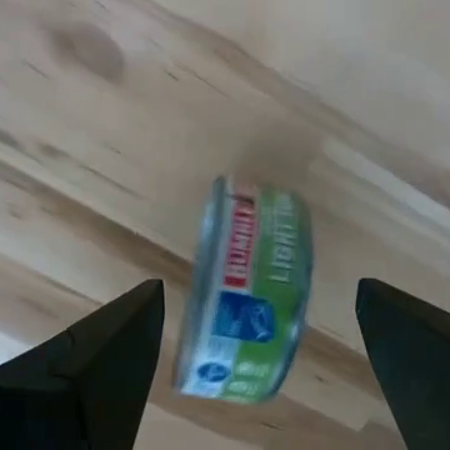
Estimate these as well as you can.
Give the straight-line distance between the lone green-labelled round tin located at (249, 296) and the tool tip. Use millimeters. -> approx 16 millimeters
